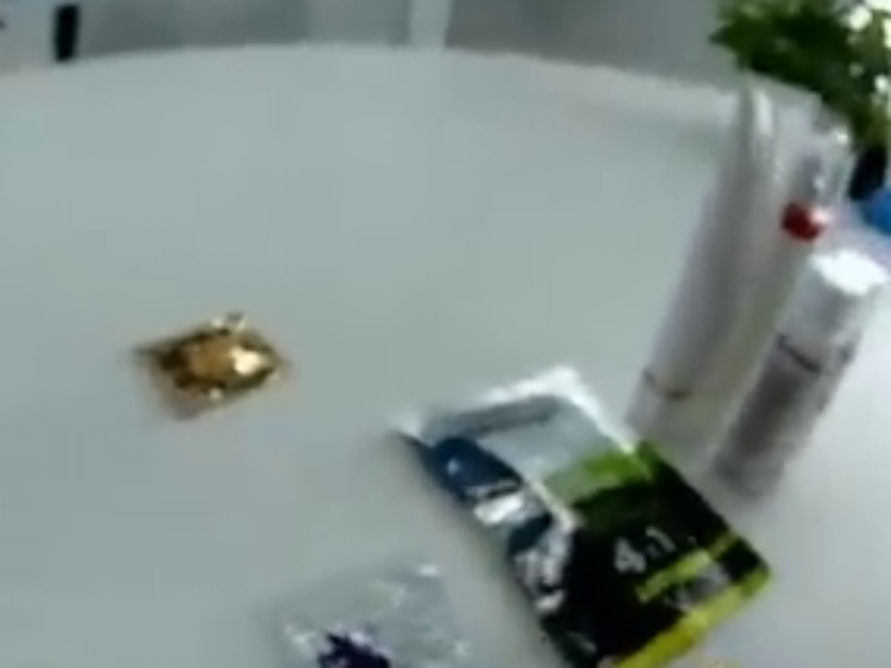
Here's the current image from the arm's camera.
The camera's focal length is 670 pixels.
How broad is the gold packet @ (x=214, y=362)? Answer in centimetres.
6.3 centimetres

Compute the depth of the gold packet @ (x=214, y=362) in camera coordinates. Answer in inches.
13.1 inches

